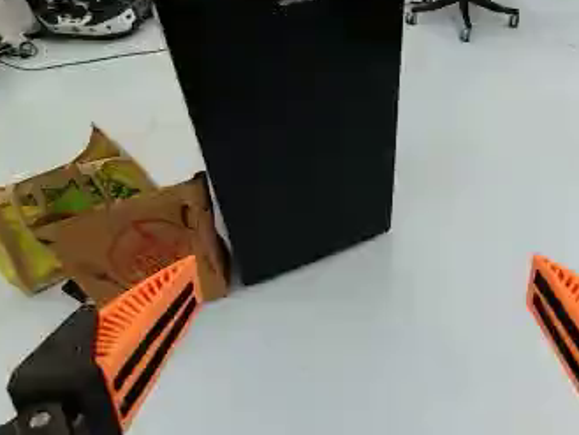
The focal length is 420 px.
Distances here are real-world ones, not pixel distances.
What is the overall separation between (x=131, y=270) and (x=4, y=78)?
1747 mm

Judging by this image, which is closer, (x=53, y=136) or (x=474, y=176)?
(x=474, y=176)

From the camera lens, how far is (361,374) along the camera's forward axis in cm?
97.1

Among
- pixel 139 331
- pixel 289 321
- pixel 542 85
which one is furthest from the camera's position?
pixel 542 85

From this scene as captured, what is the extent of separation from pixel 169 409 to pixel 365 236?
620 mm

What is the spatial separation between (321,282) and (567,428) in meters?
0.644

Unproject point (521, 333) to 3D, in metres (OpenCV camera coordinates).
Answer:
(0.564, 0.285, 0.970)

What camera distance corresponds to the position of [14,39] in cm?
259.0

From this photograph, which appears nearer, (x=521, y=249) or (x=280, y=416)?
(x=280, y=416)

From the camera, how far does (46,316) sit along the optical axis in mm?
1217

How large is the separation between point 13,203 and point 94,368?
122.7 centimetres

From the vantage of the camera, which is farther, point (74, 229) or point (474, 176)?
point (474, 176)

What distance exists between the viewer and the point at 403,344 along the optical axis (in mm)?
1002

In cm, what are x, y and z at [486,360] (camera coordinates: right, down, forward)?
(45.7, 33.1, 94.3)

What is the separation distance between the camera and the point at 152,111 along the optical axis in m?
1.877

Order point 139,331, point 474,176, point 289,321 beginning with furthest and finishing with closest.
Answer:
1. point 474,176
2. point 289,321
3. point 139,331

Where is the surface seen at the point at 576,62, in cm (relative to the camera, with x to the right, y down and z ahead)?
(141.0, -75.8, 180.2)

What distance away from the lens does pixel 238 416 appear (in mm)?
959

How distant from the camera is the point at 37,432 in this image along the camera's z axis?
11.8 centimetres

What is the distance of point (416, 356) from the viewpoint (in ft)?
3.204

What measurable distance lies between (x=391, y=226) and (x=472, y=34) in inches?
59.87

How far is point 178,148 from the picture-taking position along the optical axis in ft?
5.495

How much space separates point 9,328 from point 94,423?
1.269 meters
